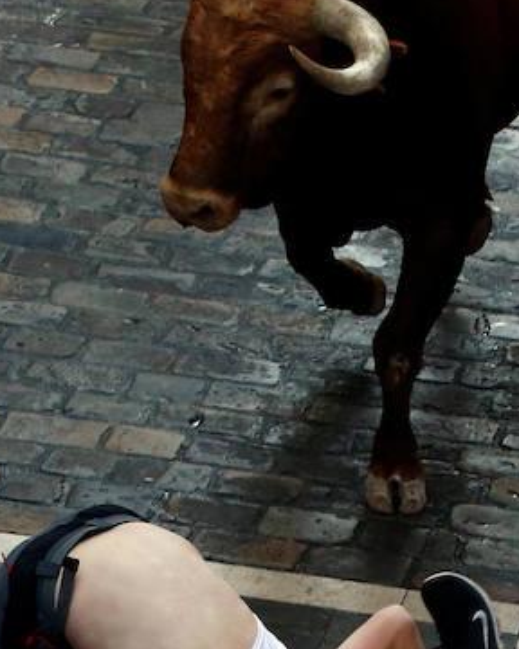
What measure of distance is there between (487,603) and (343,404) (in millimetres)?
1769

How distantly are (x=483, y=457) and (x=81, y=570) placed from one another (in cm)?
277

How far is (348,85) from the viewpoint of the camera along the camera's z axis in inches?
298

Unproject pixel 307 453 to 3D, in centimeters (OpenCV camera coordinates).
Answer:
(17, 47, 885)

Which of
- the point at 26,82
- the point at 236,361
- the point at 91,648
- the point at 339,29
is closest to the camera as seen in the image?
the point at 91,648

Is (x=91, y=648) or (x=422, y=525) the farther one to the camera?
(x=422, y=525)

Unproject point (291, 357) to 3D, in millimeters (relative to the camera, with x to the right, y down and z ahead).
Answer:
(121, 128, 9327)

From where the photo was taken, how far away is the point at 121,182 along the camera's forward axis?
34.0 ft

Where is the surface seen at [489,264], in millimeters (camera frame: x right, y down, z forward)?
(935, -246, 9869)

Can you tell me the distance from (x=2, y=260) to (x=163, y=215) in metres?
0.73

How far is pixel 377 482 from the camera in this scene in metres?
8.48

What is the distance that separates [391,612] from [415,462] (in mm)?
1794

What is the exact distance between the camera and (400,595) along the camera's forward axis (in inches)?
320

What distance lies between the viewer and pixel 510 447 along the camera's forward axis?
28.9 feet

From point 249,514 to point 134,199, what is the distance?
216 centimetres

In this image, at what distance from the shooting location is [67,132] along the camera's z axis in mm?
10701

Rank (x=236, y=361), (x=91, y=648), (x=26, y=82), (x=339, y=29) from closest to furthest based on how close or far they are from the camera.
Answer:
(x=91, y=648) → (x=339, y=29) → (x=236, y=361) → (x=26, y=82)

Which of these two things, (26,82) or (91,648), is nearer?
(91,648)

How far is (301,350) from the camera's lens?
30.8ft

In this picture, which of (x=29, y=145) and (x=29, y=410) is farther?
(x=29, y=145)

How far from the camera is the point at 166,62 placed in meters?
11.3

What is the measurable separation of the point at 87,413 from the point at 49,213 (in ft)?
4.67

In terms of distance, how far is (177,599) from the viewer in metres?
6.31
